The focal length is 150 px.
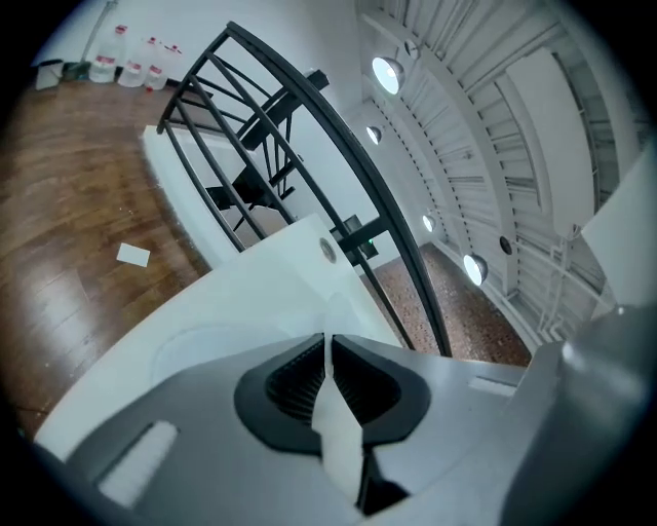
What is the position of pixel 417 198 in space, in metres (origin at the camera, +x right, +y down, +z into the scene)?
(3.033, -2.052, 4.672)

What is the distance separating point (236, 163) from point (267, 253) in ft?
6.75

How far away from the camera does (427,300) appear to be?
67.9 centimetres

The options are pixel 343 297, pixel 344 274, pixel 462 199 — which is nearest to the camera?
pixel 343 297

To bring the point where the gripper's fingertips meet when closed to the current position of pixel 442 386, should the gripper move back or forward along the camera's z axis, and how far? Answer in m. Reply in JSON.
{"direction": "back", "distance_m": 0.069}

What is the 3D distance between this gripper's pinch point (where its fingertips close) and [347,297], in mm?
216

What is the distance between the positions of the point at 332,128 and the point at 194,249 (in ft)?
3.02

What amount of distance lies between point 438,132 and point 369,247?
174.97 inches

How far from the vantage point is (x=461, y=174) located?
99.04 inches

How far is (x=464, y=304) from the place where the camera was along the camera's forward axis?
2.81m

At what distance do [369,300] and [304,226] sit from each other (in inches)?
11.34

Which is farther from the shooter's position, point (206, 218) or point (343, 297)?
point (206, 218)

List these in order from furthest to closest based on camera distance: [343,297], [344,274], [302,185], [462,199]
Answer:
[302,185], [462,199], [344,274], [343,297]

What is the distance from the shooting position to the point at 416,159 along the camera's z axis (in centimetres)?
393.4

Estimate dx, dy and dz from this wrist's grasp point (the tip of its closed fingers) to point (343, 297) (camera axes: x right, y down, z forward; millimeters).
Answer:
(22, 23, 191)

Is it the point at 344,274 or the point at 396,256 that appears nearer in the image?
the point at 344,274

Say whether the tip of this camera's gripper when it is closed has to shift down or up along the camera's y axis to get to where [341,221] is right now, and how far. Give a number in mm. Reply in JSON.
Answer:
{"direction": "up", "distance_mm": 208}

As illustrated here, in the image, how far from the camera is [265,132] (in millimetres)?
1406

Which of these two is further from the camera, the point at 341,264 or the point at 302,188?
the point at 302,188

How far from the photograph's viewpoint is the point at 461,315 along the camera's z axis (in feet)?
8.75

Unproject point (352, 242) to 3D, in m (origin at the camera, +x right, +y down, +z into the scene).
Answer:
(0.104, -0.068, 0.649)

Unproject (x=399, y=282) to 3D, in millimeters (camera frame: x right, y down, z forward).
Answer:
(2377, 761, 4849)

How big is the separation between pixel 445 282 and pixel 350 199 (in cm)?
378.5

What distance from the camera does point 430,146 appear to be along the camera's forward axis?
2.88 metres

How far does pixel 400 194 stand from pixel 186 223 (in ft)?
18.18

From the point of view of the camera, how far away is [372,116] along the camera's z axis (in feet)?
12.23

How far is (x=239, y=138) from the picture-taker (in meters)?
1.28
